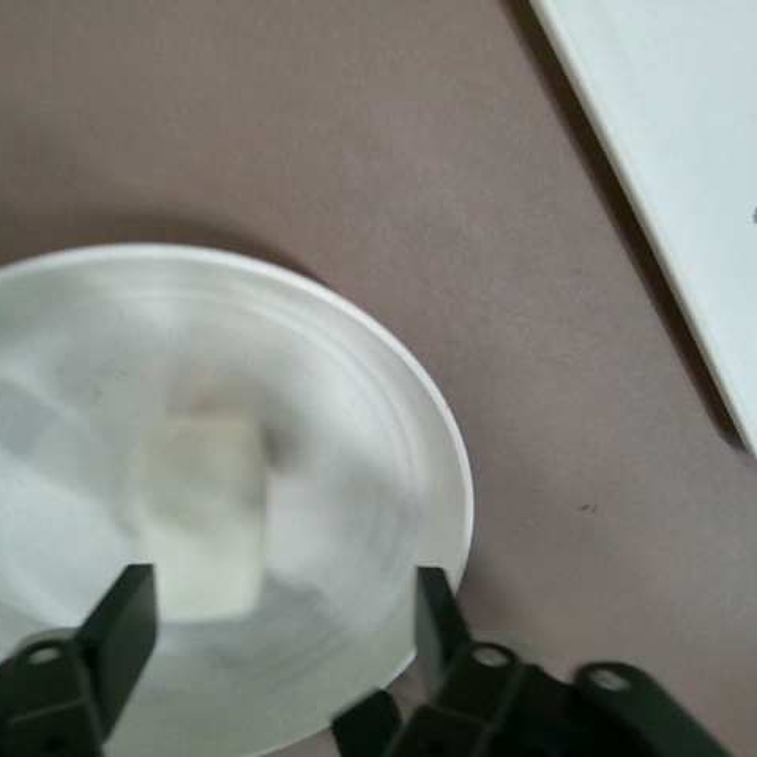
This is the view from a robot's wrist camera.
I'm wondering whether the pale bun @ (204,511) is less wide than 3 centimeters.
nope
the depth at the pale bun @ (204,511)? Answer in cm. Use a full sentence.
In camera coordinates, the pale bun @ (204,511) has a depth of 18.5 centimeters.
length the pale bun @ (204,511) please
Answer in cm. Use a full sentence.
The true length of the pale bun @ (204,511), not its pixel size, is 7.0 centimeters.
